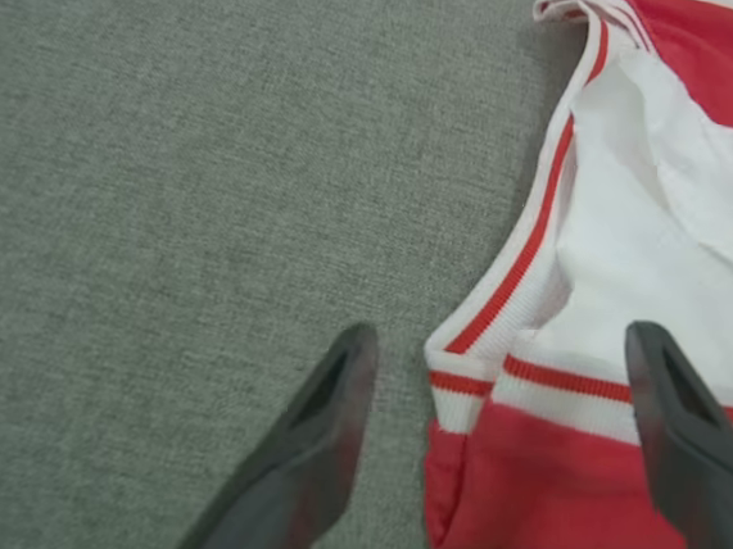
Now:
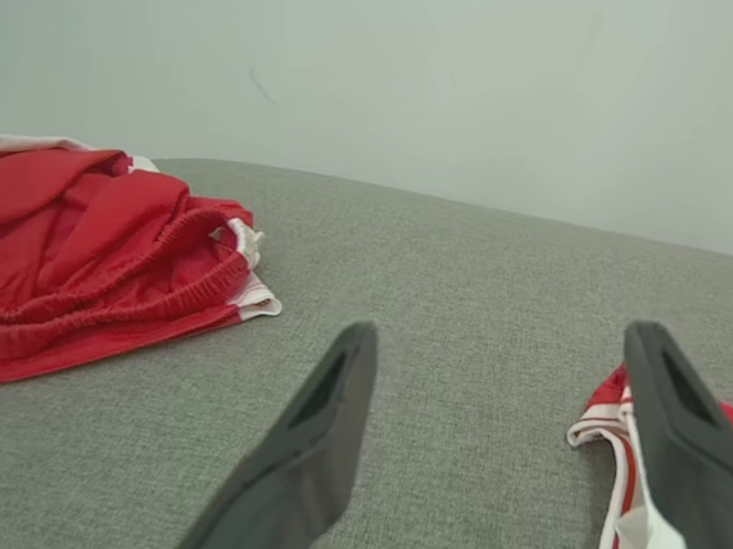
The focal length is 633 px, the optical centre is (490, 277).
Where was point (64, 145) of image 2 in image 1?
out of view
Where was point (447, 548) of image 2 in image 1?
[367, 107]
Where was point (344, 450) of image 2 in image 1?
on the gripper
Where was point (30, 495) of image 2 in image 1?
out of view
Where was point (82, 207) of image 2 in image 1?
out of view
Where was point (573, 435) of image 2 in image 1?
[527, 38]
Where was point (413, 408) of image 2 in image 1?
out of view
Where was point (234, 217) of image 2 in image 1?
out of view
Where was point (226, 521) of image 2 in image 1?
on the gripper
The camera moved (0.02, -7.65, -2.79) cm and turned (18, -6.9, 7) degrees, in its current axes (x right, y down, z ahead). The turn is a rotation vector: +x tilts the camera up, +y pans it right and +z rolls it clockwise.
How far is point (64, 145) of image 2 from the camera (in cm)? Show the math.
In image 1: out of view, so can't triangulate
Depth ~ 31.6 cm
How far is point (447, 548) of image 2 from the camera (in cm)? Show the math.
In image 1: (367, 107)
Lens distortion: small
Corrected for the turn = (367, 107) rotated by (-18, 6.9, -7) degrees = (441, 321)
Disparity in y = 321 - 548 = -227 px
Pixels from centre = 321 - 277 = 44 px
Depth = (focal length * move down - pixels from centre * move ahead) / disparity = (633 * (-7.65) - 44 * (-2.79)) / (-227) = (-4842.45 - (-122.76)) / (-227) = -4719.69 / (-227) = 20.8 cm
